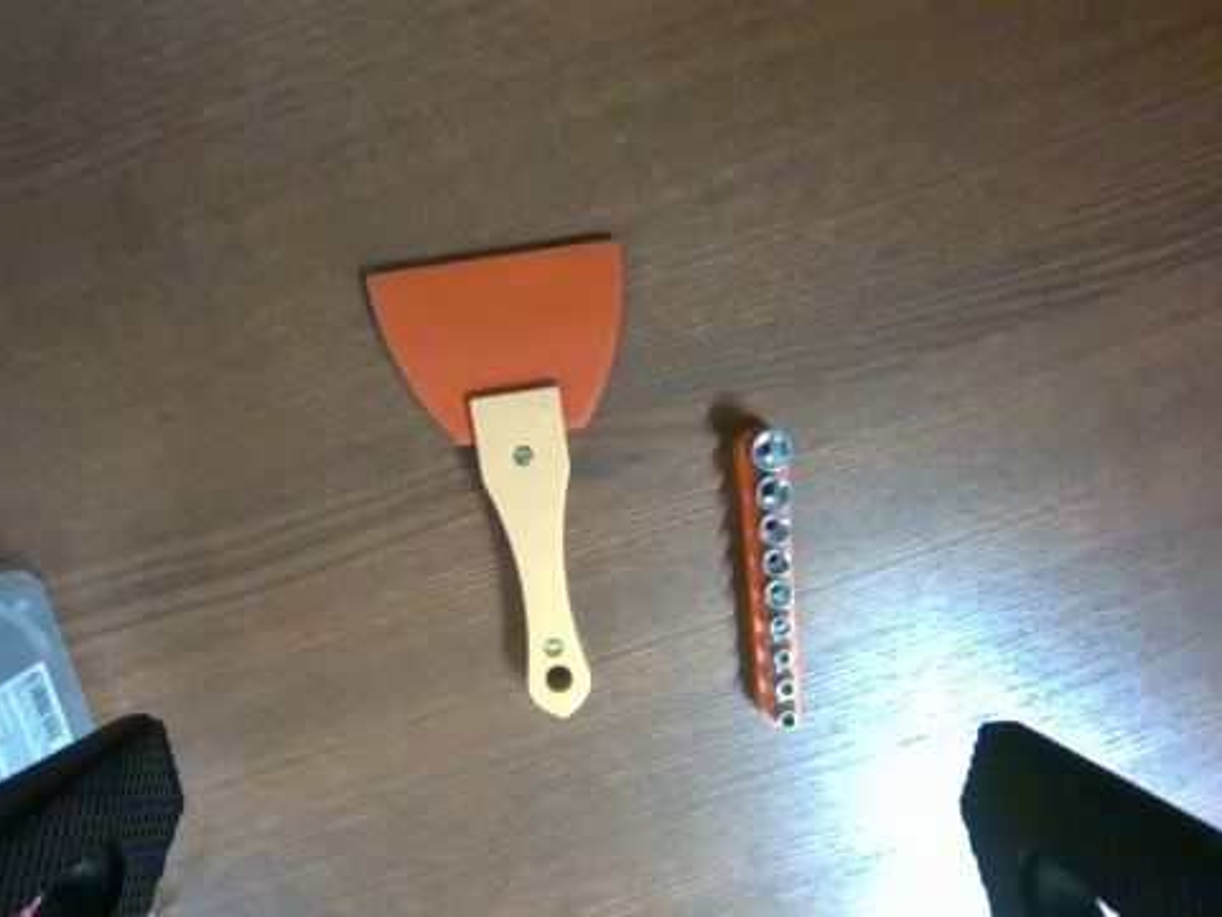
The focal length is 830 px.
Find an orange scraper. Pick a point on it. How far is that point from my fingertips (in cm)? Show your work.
Where the fingertips would meet: at (561, 759), depth ≈ 9.5 cm
Orange scraper: at (500, 322), depth ≈ 31.9 cm
Forward = object depth - fingertip depth = 31.9 - 9.5 = 22.4 cm
Right of the fingertips ≈ -2.4 cm
Down from the fingertips ≈ -8.6 cm
Total distance = √(forward² + right² + down²) = √(22.4² + (-2.4)² + (-8.6)²) = 24.1 cm
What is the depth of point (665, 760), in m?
0.34
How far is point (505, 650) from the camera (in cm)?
33.8
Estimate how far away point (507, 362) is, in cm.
31.9
